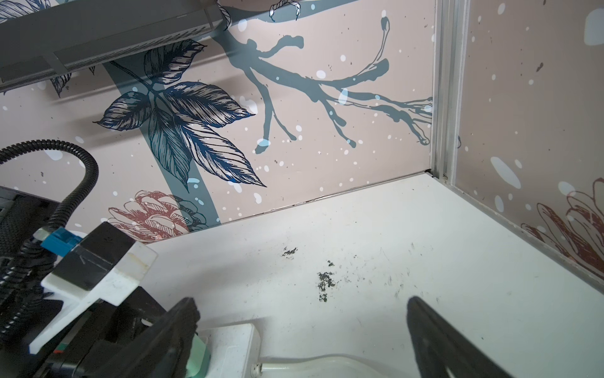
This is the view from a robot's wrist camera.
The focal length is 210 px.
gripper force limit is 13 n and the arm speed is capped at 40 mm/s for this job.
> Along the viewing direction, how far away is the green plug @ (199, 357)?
approximately 0.208 m
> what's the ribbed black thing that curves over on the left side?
it looks like a ribbed black cable sleeve or flexible conduit.
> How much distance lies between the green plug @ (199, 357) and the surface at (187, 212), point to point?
approximately 0.399 m
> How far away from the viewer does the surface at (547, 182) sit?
approximately 0.302 m
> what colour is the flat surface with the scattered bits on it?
white
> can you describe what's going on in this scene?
a gripper's dark fingers poke in from the bottom over a white surface with a little scatter of dark bits on it. the walls behind have a pinkish pattern with leaves, branches and flowers, and there's some black equipment with cabling on the left. a white block with a pale cable sits near the bottom.
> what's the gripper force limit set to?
13 n
